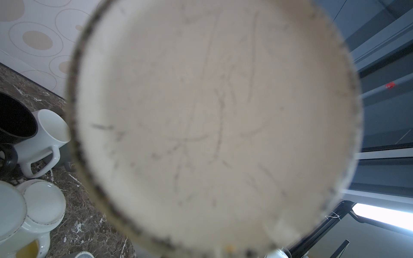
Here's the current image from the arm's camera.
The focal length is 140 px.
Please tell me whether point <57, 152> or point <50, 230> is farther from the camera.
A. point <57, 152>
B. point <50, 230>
A
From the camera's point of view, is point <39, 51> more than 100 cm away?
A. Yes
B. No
B
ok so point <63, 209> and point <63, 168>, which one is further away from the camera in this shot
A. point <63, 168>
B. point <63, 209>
A
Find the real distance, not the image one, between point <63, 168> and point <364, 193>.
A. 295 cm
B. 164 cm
A
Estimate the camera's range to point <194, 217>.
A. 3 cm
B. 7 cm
B
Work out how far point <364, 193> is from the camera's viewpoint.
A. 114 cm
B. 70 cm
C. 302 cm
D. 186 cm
D
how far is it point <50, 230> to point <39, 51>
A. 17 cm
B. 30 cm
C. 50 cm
C
